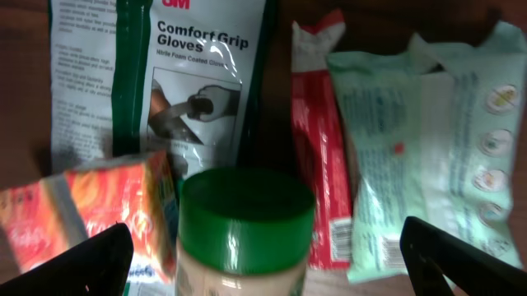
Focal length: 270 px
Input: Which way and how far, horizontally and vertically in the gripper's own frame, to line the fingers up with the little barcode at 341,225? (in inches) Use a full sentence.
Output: Aligning the claw with the little barcode at 341,225 in gripper coordinates takes 1.7 inches right and 1.1 inches down.
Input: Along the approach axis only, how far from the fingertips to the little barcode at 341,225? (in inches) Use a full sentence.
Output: Projected onto the approach axis, the distance from the fingertips to the little barcode at 341,225 comes to 1.7 inches.
